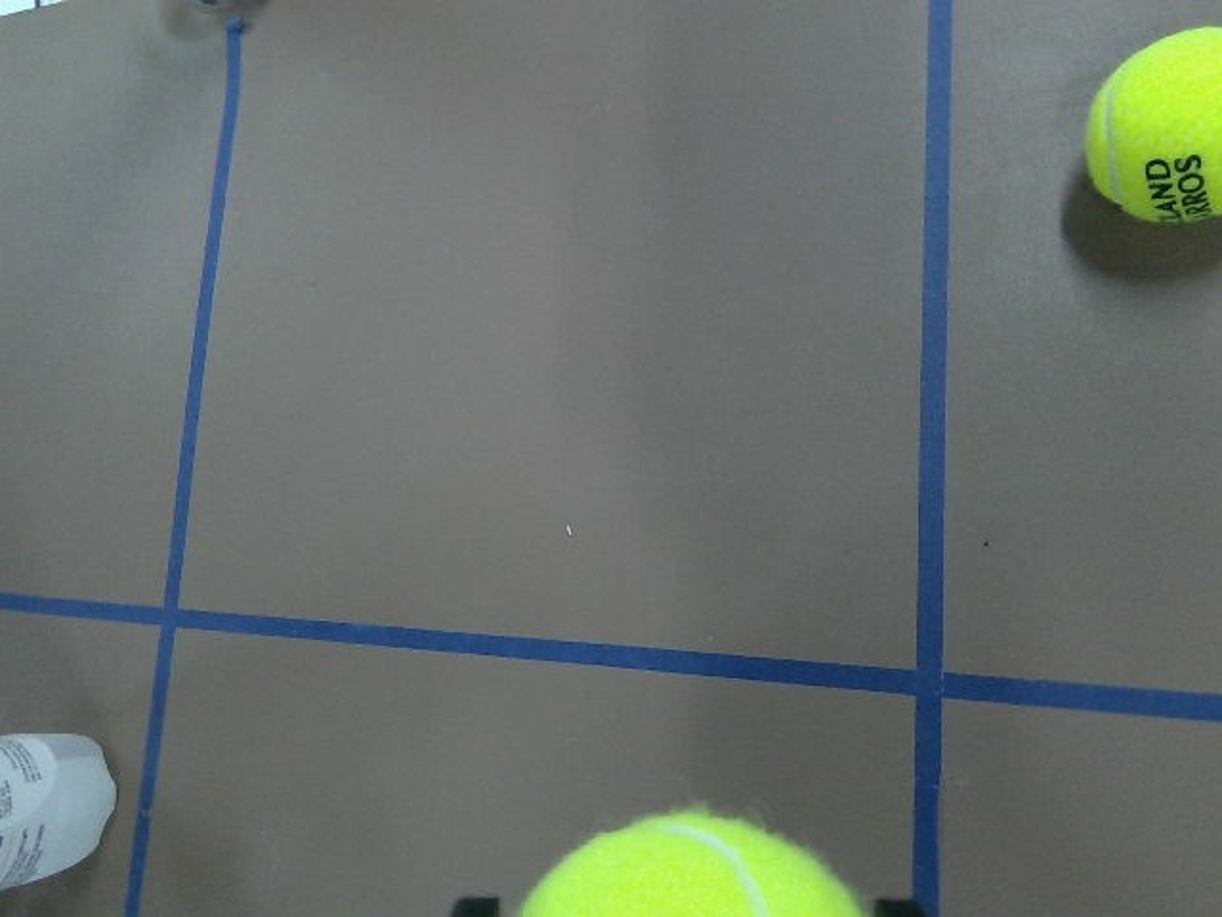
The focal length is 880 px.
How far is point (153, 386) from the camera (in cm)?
51.6
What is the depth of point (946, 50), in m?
0.39
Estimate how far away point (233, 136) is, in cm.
52.4
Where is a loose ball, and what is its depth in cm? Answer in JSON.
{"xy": [1156, 125], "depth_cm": 30.8}
